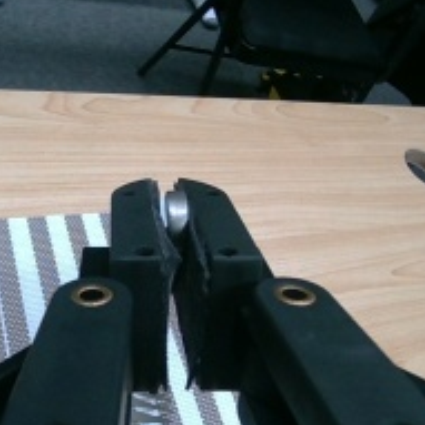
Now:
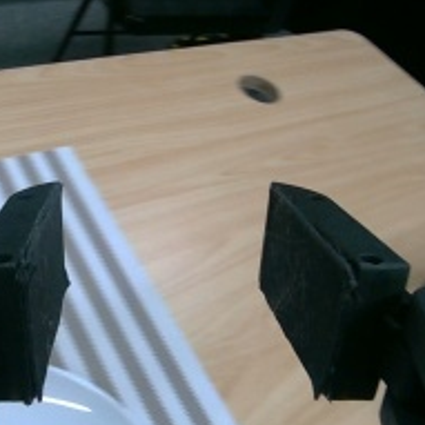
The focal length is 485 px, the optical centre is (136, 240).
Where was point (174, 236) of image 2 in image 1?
hidden
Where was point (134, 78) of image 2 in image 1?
[293, 132]
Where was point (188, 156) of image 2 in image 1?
[354, 243]
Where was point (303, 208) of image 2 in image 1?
on the gripper
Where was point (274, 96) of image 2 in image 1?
out of view
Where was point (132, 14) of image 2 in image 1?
[245, 40]
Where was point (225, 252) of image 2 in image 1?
hidden
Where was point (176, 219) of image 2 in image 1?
hidden
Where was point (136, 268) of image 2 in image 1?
hidden
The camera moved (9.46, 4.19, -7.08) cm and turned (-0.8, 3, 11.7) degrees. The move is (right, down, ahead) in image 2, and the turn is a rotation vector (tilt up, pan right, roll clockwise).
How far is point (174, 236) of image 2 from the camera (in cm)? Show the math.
Same point in image 1: hidden, so can't triangulate
Estimated depth ≈ 38.2 cm
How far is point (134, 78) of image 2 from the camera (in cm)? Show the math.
Same point in image 1: (293, 132)
Lens distortion: small
Without the rotation = (293, 132) rotated by (0.8, -3, -11.7) degrees = (241, 100)
Shift in x = 241 - 134 = 107 px
Pixels from centre = 241 - 136 = 105 px
Depth = (focal length · move right - pixels from centre · move ahead) / shift = (485 · 9.46 - 105 · (-7.08)) / 107 = (4588.1 - (-743.4)) / 107 = 5331.5 / 107 = 49.8 cm
